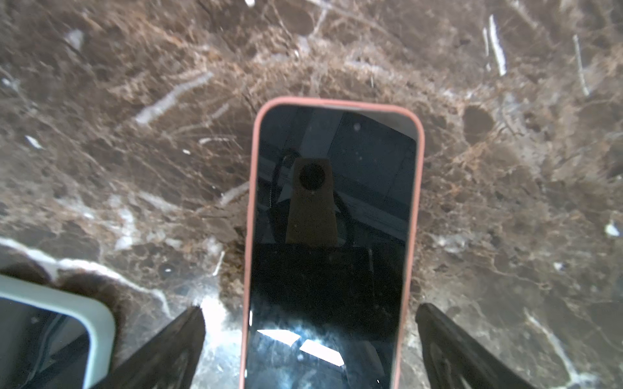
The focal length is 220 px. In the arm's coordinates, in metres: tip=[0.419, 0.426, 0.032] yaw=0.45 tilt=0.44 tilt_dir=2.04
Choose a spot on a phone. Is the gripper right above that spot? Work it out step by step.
Phone: pixel (338, 154)
Where the gripper would land: (312, 308)
Offset right in the picture: about 0.012 m
Offset up in the picture: about 0.068 m
Picture right, in the arm's axes = (cos(yaw), sin(yaw)) = (cos(0.45), sin(0.45)) = (0.900, 0.435)
Picture up, in the arm's axes = (-sin(yaw), cos(yaw)) = (-0.435, 0.900)
Move = offset right * picture right + offset up * picture up = 0.012 * (0.900, 0.435) + 0.068 * (-0.435, 0.900) = (-0.019, 0.066) m
New position = tip + move = (0.419, 0.426) + (-0.019, 0.066) = (0.400, 0.492) m
Length of the move = sqrt((-0.019)^2 + 0.066^2) = 0.069 m
Lined up (within 0.02 m)? 0.069 >= 0.02, so no
